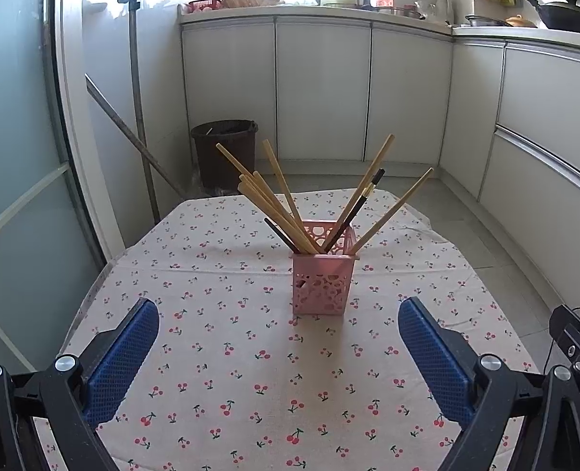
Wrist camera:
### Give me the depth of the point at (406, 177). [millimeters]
About 1384mm

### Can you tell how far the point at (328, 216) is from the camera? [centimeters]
About 56.9cm

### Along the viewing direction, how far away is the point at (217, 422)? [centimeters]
About 25.0cm

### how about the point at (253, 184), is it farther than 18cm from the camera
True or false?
True

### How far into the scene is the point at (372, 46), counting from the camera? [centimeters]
About 102.8cm

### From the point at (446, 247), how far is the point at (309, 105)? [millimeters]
About 921mm

